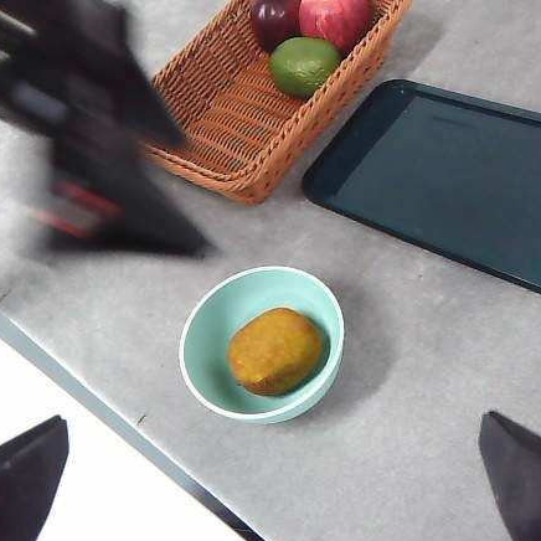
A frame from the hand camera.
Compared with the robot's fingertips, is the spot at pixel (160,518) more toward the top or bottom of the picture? bottom
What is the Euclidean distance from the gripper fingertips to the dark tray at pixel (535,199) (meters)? around 0.400 meters
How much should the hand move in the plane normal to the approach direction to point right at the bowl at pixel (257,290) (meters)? 0.014 meters left, 0.086 meters down
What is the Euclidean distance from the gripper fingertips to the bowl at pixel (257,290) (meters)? around 0.326 meters
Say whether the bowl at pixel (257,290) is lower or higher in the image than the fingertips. higher
